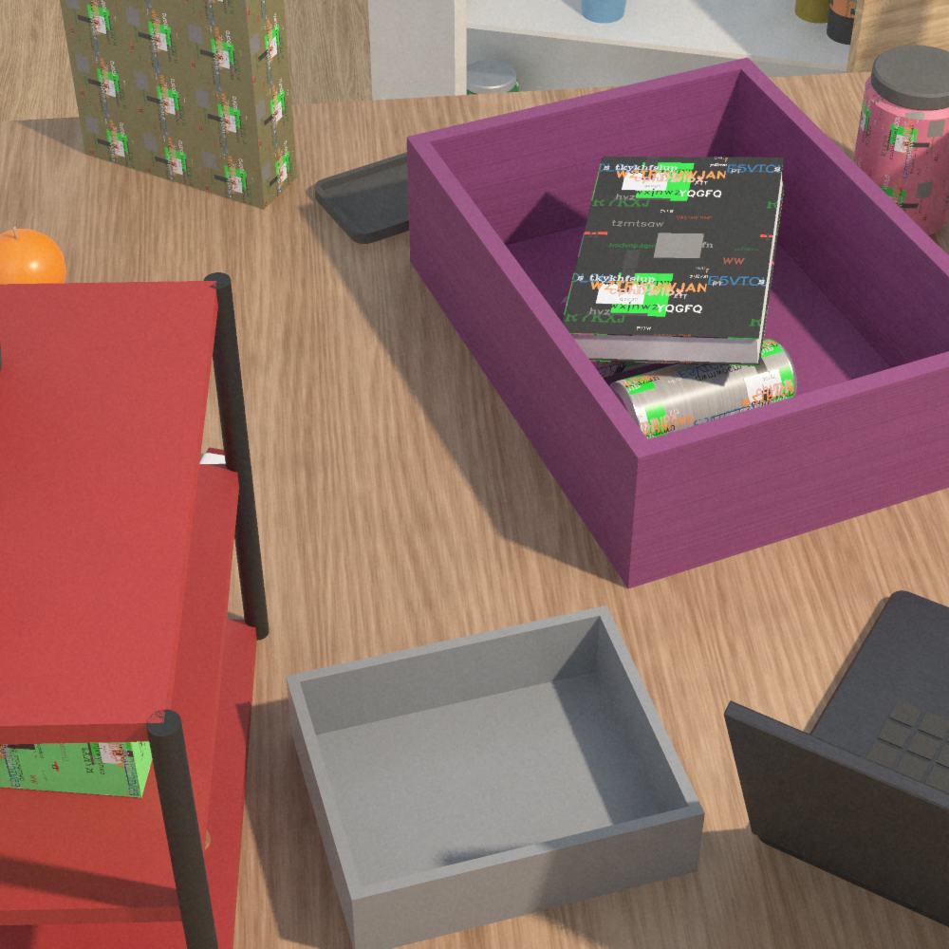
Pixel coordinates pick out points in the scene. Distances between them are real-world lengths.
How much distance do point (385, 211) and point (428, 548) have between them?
1.306 ft

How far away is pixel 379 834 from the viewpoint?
114.1 centimetres

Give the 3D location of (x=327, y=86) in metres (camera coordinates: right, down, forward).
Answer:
(-0.226, -0.597, 2.946)

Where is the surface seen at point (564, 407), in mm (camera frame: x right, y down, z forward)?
(62, -46, 1313)

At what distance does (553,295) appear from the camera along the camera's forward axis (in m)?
1.524

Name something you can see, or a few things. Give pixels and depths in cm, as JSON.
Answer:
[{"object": "can", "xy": [705, 391], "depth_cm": 136.7}, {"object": "book", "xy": [677, 260], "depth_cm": 138.8}]

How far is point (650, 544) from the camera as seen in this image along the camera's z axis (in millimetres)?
1271

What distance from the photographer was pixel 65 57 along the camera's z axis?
3010 millimetres

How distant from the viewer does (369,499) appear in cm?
135.7

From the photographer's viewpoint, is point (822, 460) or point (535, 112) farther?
point (535, 112)

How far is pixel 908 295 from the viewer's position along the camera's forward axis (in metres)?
1.406

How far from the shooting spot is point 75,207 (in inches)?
63.72

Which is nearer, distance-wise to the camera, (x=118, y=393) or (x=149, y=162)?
(x=118, y=393)

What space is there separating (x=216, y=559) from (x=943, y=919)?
46.4 cm

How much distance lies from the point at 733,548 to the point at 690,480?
88 millimetres

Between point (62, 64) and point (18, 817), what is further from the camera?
point (62, 64)

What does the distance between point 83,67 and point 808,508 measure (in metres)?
0.730

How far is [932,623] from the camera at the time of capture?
125.3cm
